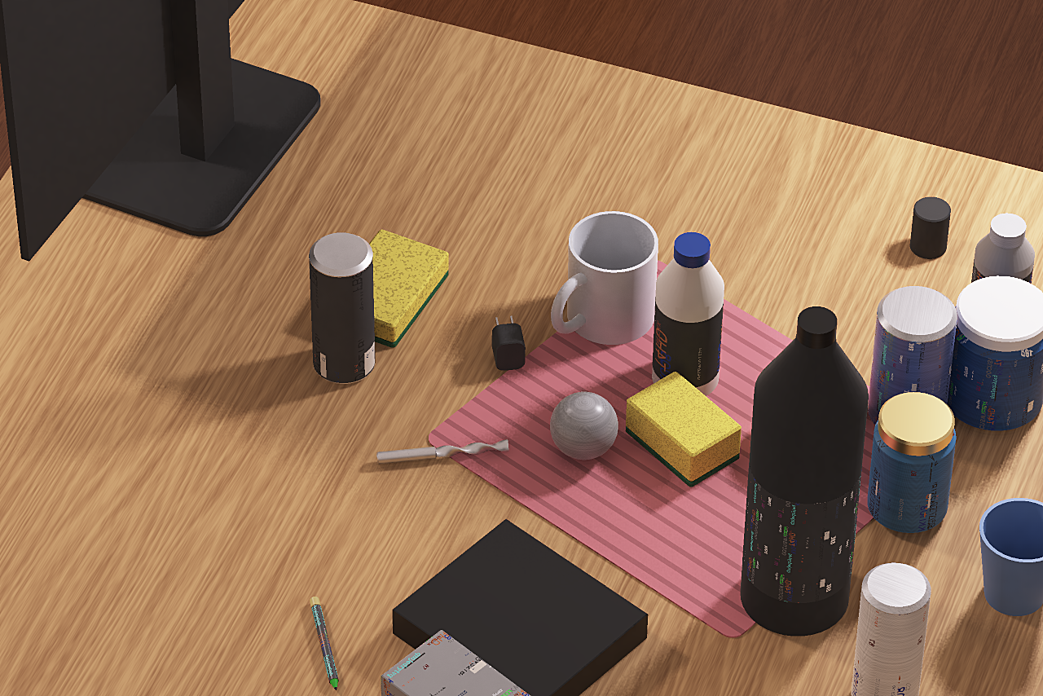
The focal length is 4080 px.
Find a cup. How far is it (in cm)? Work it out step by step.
Location: (1013, 556)
Edge pixels: (1011, 499), (1011, 615)
Size in the image = 615 − 499 = 116 px
True size ≈ 9.4 cm
Distance from the camera = focal length × true size ÷ size in the image = 4080 × 9.4 ÷ 116 = 330.6 cm
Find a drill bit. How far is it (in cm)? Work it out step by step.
Location: (437, 451)
Edge pixels: (376, 458), (507, 445)
Size in the image = √((507 − 376)² + (458 − 445)²) = 132 px
True size ≈ 11.0 cm
Distance from the camera = focal length × true size ÷ size in the image = 4080 × 11.0 ÷ 132 = 340.0 cm
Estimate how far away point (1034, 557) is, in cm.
330.1
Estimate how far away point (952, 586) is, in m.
3.309
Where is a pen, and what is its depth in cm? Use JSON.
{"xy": [324, 641], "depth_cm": 325.1}
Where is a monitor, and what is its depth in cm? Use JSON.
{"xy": [138, 112], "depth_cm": 355.0}
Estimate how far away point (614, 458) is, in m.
3.405
